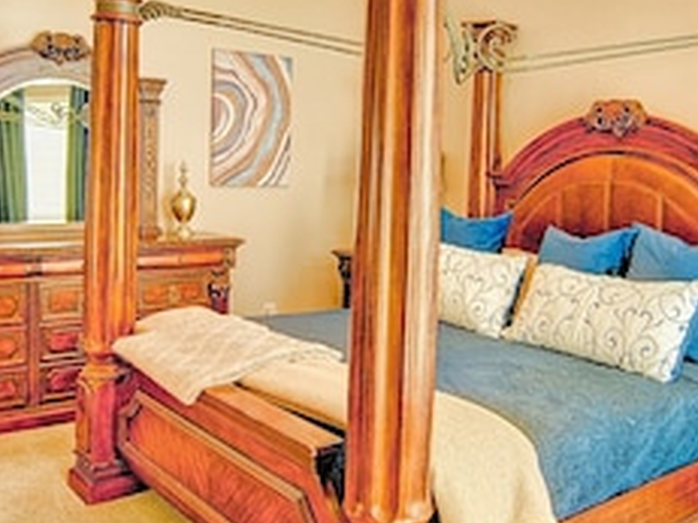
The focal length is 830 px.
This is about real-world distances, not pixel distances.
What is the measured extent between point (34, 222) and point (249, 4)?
1.89m

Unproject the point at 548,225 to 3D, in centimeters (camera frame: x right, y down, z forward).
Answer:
(109, -21, 443)

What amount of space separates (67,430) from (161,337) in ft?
4.34

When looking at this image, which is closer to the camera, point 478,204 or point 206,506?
point 206,506

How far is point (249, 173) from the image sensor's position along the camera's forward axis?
210 inches

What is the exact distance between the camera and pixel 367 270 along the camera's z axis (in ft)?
6.39

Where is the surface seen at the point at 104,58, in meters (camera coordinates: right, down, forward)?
(-0.96, -0.81, 3.31)

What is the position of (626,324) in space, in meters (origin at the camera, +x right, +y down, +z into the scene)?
(1.05, 0.23, 3.08)

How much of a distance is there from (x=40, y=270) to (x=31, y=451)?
2.85 ft

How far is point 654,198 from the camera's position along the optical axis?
3.92m

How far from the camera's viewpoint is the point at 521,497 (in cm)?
226

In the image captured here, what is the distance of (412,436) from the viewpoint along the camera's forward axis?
1.98 meters

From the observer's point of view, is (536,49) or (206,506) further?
(536,49)

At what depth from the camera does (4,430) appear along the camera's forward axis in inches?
169

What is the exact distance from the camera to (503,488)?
2.22m

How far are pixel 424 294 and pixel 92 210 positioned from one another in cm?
192

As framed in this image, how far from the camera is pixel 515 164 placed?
464 centimetres

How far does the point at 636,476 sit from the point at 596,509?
0.20 metres

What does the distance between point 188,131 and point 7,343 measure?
1623mm

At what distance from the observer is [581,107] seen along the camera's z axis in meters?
4.52
